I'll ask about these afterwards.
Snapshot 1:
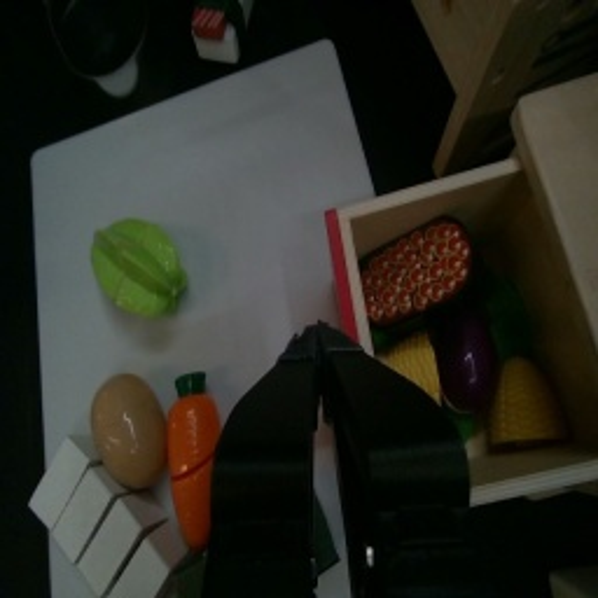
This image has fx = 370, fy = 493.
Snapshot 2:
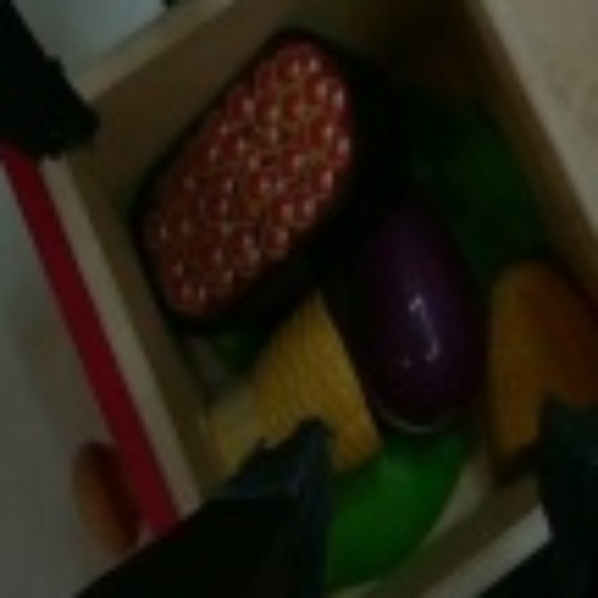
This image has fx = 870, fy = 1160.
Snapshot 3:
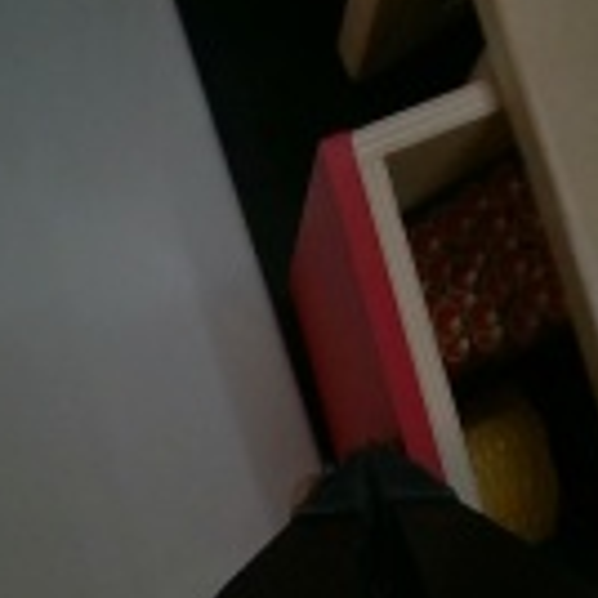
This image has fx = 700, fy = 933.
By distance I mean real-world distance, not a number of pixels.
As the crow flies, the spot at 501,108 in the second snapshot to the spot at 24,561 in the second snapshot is 17.2 cm.
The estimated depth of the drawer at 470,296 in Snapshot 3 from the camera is 16.9 cm.
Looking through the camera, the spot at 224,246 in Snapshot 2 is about 22.5 cm away.
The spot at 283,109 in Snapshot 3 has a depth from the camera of 24.6 cm.
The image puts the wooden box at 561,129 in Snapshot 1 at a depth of 16.7 cm.
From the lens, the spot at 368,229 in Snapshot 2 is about 23.4 cm away.
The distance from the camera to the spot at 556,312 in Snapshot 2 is 23.7 cm.
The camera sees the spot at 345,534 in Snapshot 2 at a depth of 24.5 cm.
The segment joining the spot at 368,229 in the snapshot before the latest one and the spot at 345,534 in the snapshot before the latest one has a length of 6.5 cm.
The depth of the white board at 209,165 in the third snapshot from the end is 30.4 cm.
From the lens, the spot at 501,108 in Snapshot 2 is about 24.7 cm away.
